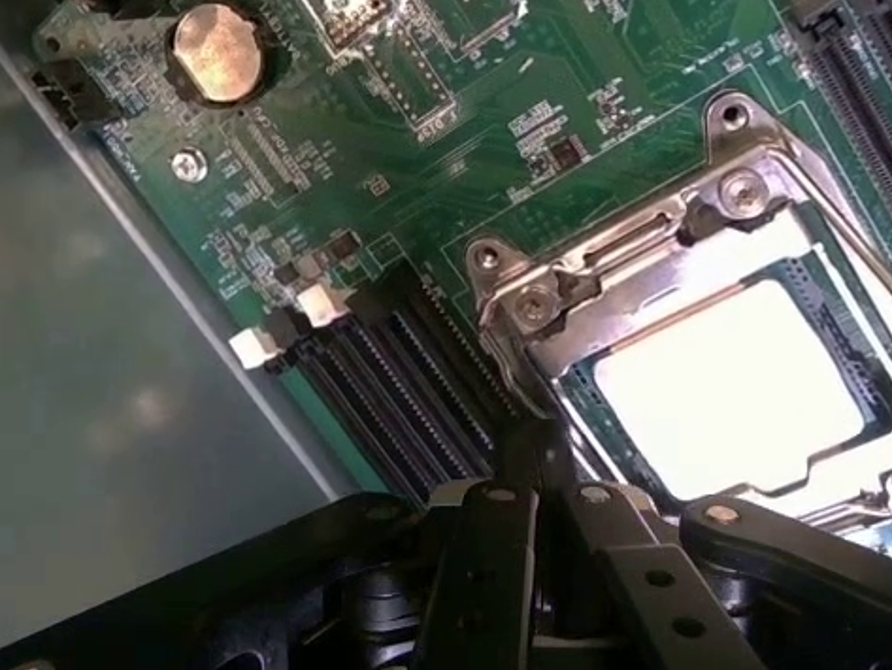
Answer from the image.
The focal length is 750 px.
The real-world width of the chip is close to 1.7 in.
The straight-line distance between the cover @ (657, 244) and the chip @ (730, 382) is 1.2 in.
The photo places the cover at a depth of 5.6 in.
